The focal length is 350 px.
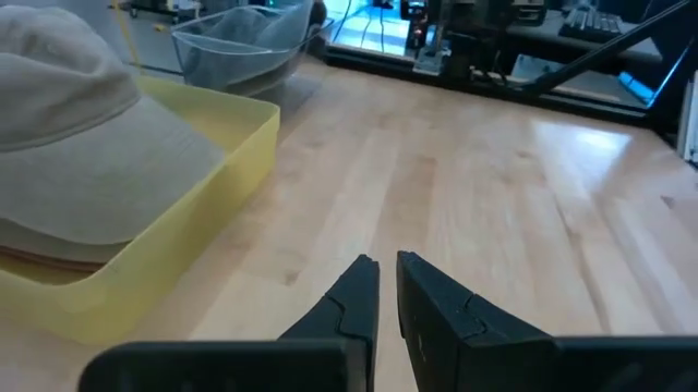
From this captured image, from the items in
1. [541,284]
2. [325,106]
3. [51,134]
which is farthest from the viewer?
[325,106]

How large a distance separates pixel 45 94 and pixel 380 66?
1.893ft

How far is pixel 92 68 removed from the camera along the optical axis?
22.1 cm

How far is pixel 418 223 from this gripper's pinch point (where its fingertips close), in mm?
235

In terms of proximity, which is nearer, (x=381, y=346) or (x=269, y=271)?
(x=381, y=346)

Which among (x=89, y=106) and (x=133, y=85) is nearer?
(x=89, y=106)

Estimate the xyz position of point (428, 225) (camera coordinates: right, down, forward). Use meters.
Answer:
(0.073, 0.025, 0.337)

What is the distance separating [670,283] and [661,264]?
2.6 centimetres

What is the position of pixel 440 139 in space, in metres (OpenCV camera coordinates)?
(0.123, -0.084, 0.492)

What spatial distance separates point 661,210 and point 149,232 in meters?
0.523

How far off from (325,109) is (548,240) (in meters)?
0.345

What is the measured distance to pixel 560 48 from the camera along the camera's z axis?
2.959 feet

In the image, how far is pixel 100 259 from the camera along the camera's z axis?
0.229m

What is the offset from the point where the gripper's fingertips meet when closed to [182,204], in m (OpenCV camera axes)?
(-0.121, -0.016, 0.121)

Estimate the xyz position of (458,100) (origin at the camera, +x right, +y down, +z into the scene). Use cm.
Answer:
(19.0, -17.7, 62.7)

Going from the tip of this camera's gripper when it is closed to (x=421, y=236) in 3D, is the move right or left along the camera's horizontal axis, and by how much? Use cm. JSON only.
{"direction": "right", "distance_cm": 5.3}

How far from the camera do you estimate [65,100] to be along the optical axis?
205 millimetres

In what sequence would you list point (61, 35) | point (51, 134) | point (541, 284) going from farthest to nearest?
point (541, 284) → point (61, 35) → point (51, 134)

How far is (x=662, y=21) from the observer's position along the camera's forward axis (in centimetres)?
54.3

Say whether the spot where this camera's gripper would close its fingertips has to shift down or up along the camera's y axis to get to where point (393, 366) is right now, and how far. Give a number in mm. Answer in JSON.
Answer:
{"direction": "down", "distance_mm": 86}

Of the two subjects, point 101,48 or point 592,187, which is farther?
point 592,187

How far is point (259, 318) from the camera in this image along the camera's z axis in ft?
0.778

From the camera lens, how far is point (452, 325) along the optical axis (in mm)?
63

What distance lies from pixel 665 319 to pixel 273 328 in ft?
1.001

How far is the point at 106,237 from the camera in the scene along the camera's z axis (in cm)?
22.0

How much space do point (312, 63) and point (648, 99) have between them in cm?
62.2

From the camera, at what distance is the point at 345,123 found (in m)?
0.499
